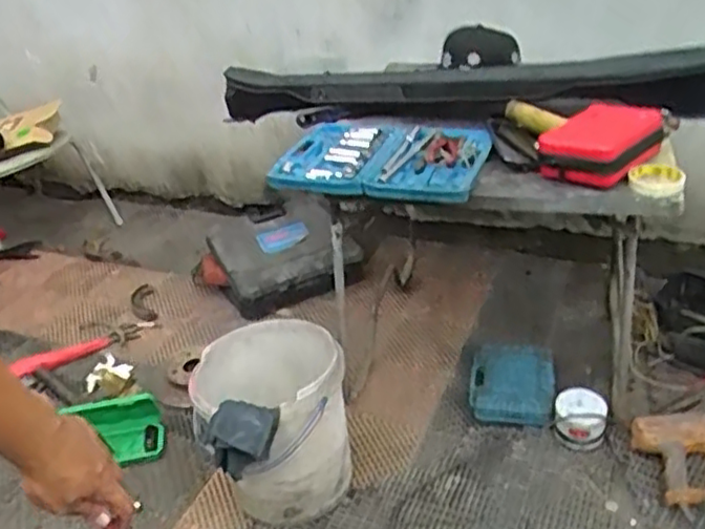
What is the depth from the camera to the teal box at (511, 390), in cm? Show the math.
Edge pixels: (469, 385), (555, 385)
Real size across the view ~ 20.2 cm
Size in pixels = 555 - 469 = 86 px
Focal length ~ 700 px
Depth = focal length * real size / size in pixels = 700 * 20.2 / 86 = 164.4 cm
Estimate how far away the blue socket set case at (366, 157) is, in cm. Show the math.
Edge pixels: (281, 156), (481, 169)
Real size across the view ~ 38.0 cm
Size in pixels = sqrt((481 - 281)**2 + (169 - 156)**2) = 200 px
Depth = focal length * real size / size in pixels = 700 * 38.0 / 200 = 133.0 cm
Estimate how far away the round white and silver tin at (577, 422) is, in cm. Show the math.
Edge pixels: (582, 387), (582, 450)
Real size across the view ~ 13.7 cm
Size in pixels = 450 - 387 = 63 px
Depth = focal length * real size / size in pixels = 700 * 13.7 / 63 = 152.2 cm
